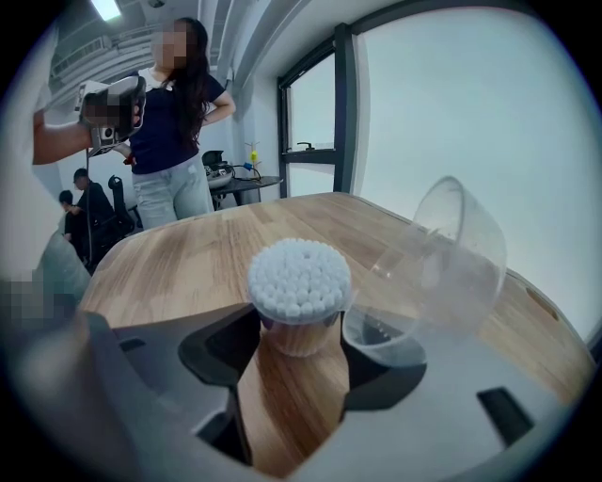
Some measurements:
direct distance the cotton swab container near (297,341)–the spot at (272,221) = 24.4 centimeters.
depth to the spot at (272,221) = 29.7 centimeters.
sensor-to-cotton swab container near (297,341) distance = 8.6 centimeters.
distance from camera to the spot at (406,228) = 27.2 centimeters.
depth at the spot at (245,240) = 23.3 centimeters.
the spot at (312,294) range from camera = 7.6 centimeters.
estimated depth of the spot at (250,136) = 133.9 centimeters.
